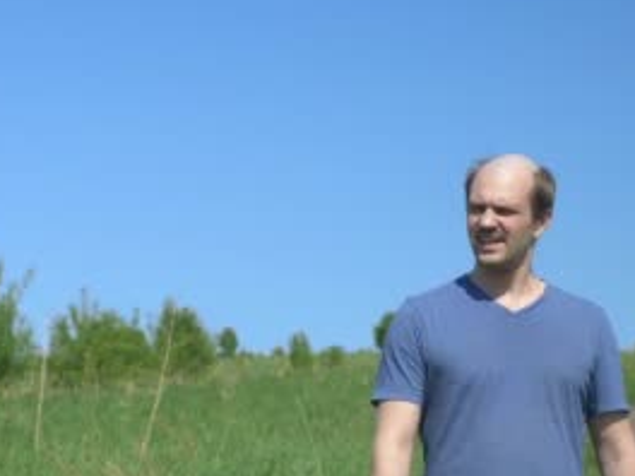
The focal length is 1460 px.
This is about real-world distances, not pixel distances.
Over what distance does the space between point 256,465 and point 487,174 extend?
1112 cm

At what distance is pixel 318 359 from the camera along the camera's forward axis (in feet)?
216

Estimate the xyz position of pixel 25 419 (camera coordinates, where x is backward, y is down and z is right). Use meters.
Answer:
(-20.95, 2.65, -4.25)

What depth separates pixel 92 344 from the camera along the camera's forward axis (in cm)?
4937

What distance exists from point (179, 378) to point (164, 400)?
10464 mm

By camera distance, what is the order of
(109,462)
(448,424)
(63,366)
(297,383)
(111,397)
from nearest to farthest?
1. (448,424)
2. (109,462)
3. (111,397)
4. (297,383)
5. (63,366)

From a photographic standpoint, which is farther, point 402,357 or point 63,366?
point 63,366

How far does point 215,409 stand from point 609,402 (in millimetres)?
21776

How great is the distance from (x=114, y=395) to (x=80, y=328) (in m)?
23.4

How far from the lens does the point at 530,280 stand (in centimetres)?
468

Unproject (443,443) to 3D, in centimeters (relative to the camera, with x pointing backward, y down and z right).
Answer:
(-452, 63, 39)

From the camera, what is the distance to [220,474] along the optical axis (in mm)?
14261

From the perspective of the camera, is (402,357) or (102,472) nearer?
(402,357)

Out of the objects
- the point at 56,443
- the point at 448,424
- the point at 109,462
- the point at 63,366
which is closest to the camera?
the point at 448,424

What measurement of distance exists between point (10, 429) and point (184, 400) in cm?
915

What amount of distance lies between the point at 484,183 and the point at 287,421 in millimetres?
20382

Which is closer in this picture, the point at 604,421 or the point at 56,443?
the point at 604,421

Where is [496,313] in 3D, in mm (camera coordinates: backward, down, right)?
(-4570, 235, 552)

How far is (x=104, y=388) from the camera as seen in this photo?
32178mm

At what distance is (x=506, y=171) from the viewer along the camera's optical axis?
4.52m

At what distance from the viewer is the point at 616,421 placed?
4744mm

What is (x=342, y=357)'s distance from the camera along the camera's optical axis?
6512 centimetres

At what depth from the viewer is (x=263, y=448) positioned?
1707 centimetres
